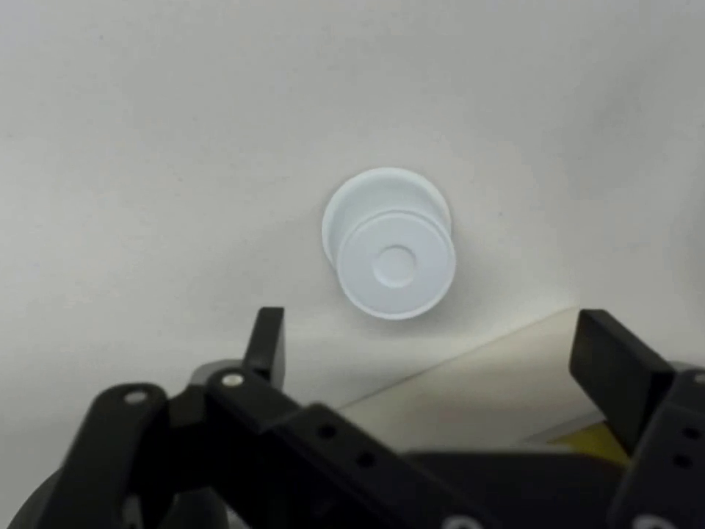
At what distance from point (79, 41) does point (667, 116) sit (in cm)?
21.0

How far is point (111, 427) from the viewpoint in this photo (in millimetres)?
96

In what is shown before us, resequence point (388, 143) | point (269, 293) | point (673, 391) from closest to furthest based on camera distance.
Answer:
point (673, 391) → point (388, 143) → point (269, 293)

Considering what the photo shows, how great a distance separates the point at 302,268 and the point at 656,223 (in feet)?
0.45

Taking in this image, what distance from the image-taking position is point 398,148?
0.20m

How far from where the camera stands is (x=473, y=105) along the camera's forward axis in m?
0.20

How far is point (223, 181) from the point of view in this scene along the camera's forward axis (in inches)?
7.99

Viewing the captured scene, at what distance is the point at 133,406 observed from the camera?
102 millimetres

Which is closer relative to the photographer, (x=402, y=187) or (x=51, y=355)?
(x=402, y=187)

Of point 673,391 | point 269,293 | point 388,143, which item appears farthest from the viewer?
point 269,293

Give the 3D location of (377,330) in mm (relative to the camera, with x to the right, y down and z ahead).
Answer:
(10, 28, 227)

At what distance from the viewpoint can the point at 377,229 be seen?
0.643ft

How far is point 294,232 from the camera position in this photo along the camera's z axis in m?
0.21

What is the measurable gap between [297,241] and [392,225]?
4.0cm

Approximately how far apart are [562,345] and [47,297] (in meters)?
0.21

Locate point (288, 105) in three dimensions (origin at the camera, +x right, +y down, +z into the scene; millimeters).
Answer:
(-23, -57, 194)

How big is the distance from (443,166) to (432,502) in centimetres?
14.8

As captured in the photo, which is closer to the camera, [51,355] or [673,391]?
[673,391]

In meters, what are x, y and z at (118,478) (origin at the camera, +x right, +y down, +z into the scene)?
(-0.037, 0.034, 0.084)

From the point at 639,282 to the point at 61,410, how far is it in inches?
10.03

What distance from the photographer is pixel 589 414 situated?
0.22 meters

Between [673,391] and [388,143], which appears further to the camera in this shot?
[388,143]

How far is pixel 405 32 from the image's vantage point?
0.611 feet
